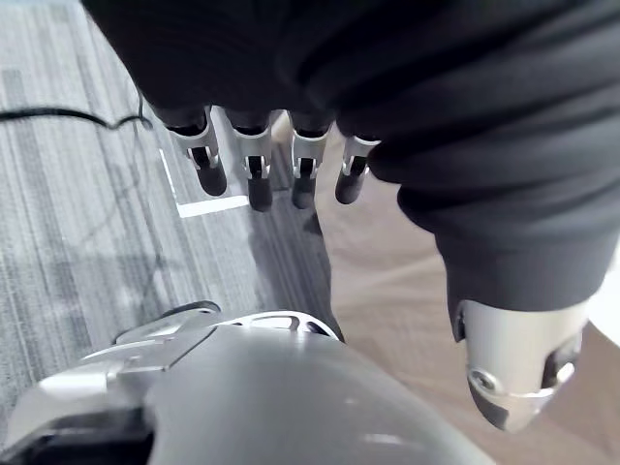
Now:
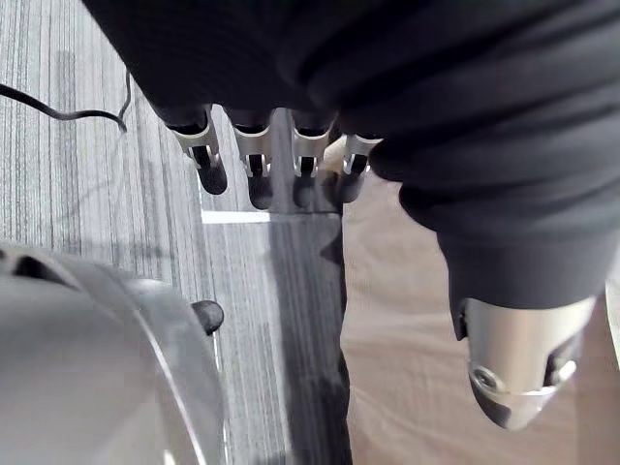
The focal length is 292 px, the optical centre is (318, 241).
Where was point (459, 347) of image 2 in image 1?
[431, 294]
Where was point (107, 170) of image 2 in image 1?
[76, 182]
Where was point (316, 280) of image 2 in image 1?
[304, 255]
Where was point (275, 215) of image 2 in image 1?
hidden
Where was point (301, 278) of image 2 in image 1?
[290, 256]
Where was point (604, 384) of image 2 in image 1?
hidden
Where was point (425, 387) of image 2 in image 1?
[409, 337]
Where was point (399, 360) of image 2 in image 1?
[384, 317]
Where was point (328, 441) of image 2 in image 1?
hidden
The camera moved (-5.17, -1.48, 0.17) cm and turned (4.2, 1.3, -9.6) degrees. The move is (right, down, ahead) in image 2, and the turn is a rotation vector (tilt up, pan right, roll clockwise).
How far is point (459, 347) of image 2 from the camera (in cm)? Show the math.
In image 1: (431, 294)
Lens distortion: small
With the camera's turn undone = (431, 294) rotated by (-4.2, -1.3, 9.6) degrees = (413, 334)
Shift in x = 413 - 459 = -46 px
Pixels from centre = 413 - 318 = 95 px
Depth = (focal length * move right - pixels from centre * move ahead) / shift = (292 * (-5.17) - 95 * 0.17) / (-46) = (-1509.64 - 16.15) / (-46) = -1525.79 / (-46) = 33.2 cm
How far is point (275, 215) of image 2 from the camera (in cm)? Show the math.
In image 1: hidden, so can't triangulate
Depth by eye ~ 67.0 cm
